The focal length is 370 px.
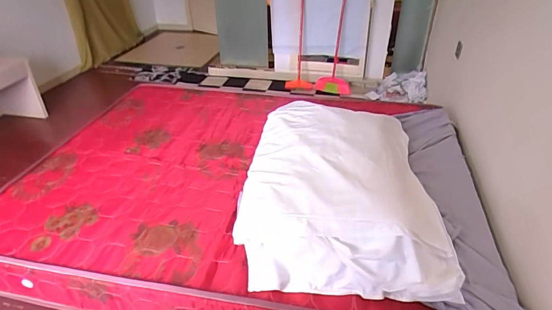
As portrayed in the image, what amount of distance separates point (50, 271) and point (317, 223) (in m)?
0.884

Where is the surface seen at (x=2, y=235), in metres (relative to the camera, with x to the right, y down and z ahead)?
(-0.970, 0.288, 1.325)

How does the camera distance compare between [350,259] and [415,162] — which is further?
[415,162]

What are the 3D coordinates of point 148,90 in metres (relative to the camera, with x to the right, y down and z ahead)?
(-0.778, -0.393, 2.292)

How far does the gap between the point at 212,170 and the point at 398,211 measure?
85.4 centimetres

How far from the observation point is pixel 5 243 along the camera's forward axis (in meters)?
1.304

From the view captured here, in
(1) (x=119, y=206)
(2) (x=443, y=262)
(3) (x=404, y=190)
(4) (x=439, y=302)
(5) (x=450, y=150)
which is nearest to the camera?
(4) (x=439, y=302)

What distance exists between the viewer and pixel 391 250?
108.4 centimetres

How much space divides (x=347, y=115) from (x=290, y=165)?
0.448 metres

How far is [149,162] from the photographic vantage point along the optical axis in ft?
5.615

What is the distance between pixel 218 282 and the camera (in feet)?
3.858

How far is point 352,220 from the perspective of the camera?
1109 millimetres

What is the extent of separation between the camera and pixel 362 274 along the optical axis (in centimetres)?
108.7

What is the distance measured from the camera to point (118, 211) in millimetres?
1508

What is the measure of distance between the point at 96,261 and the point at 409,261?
999 millimetres

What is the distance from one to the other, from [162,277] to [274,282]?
1.170ft

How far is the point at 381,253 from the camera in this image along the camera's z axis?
108.1cm

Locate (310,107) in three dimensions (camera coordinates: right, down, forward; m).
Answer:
(0.153, -0.210, 1.647)

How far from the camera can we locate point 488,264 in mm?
1189

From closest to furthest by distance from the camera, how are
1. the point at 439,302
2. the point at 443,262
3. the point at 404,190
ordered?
1. the point at 439,302
2. the point at 443,262
3. the point at 404,190

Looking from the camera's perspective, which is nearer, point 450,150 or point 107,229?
point 107,229

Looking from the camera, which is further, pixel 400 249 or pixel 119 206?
pixel 119 206

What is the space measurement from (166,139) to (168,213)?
1.540 feet
